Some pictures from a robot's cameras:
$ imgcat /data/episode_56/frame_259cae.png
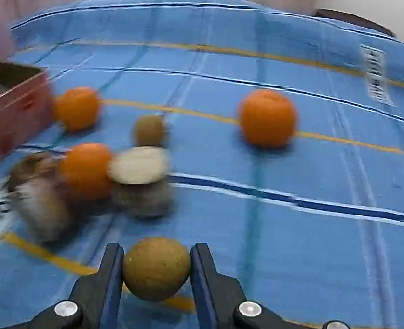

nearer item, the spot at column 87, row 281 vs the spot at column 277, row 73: spot at column 87, row 281
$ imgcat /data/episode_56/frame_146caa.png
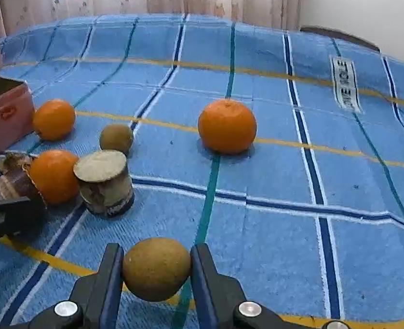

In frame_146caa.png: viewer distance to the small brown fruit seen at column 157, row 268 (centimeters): 10.5
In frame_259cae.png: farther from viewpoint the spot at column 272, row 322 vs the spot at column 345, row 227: spot at column 345, row 227
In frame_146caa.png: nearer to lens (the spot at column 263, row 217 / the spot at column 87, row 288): spot at column 87, row 288
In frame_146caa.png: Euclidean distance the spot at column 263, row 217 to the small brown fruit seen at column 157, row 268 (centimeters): 9.2
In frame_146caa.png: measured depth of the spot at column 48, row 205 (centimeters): 17.3
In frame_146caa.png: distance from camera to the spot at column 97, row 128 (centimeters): 25.6
